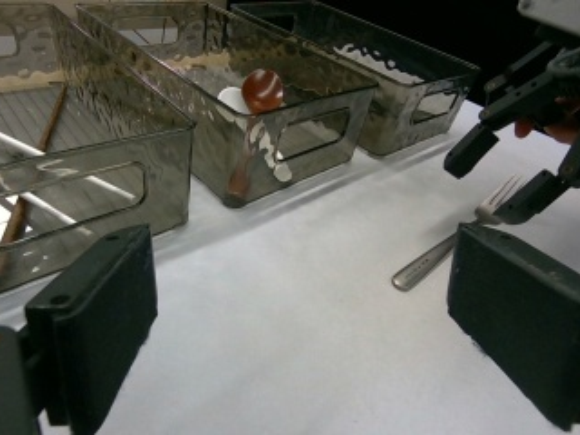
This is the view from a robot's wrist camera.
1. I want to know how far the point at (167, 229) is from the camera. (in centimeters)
25.9 cm
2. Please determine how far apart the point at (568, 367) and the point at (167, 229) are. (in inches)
9.1 in
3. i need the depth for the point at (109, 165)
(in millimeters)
199 mm
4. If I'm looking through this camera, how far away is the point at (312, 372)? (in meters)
0.204 m
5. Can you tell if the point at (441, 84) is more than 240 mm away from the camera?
yes
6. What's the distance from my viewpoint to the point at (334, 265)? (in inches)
10.5 in
